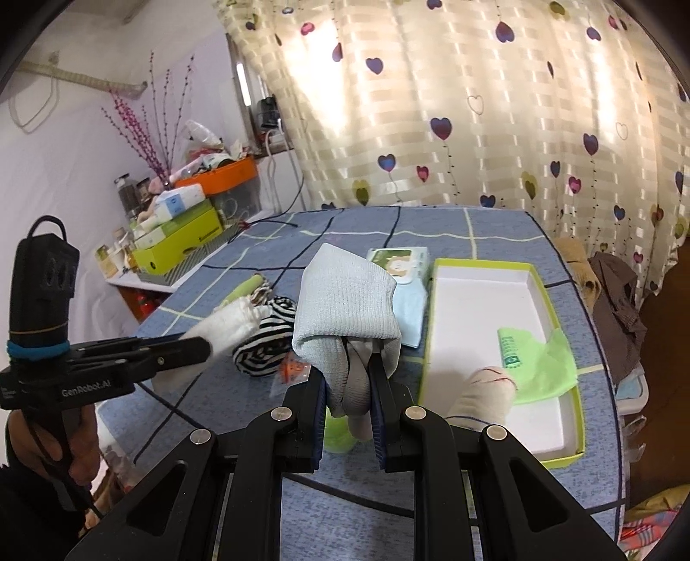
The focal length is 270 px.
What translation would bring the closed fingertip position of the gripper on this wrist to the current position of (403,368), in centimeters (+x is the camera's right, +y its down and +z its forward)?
(6.1, 4.3, 13.9)

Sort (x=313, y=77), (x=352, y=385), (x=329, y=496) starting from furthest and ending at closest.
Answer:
1. (x=313, y=77)
2. (x=329, y=496)
3. (x=352, y=385)

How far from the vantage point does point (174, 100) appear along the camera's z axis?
676 mm

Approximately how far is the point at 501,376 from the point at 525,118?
0.644m

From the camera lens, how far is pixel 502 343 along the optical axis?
254 millimetres

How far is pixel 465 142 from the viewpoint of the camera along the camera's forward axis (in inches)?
21.62

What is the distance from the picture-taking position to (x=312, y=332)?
0.103 meters

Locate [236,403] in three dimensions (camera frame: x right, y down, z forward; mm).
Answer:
(-123, 126, 266)

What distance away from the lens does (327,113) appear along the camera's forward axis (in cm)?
59.8

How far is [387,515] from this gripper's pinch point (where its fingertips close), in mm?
142

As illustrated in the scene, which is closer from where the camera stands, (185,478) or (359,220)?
(185,478)

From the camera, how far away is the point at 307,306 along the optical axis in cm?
11.2

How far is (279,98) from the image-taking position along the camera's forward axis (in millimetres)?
563

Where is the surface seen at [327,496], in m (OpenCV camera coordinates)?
(-0.014, 0.169, 0.172)

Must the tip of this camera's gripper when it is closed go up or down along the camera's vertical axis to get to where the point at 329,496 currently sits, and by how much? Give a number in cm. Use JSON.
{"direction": "down", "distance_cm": 13.1}

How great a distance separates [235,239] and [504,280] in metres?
0.657

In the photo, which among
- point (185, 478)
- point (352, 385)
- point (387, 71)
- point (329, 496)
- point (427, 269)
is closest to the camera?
point (185, 478)

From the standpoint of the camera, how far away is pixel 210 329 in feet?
0.560

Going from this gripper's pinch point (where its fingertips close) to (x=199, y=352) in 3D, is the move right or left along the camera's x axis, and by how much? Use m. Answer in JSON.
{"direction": "left", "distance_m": 0.099}

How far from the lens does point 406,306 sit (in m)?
0.267

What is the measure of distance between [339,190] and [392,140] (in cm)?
21.3

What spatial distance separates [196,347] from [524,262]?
0.464 m

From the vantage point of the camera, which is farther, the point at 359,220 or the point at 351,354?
the point at 359,220

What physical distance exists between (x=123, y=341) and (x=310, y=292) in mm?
174

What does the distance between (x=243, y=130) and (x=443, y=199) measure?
70.8cm

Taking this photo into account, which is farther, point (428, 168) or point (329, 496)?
point (428, 168)

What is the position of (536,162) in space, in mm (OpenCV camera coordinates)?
(492, -336, 486)
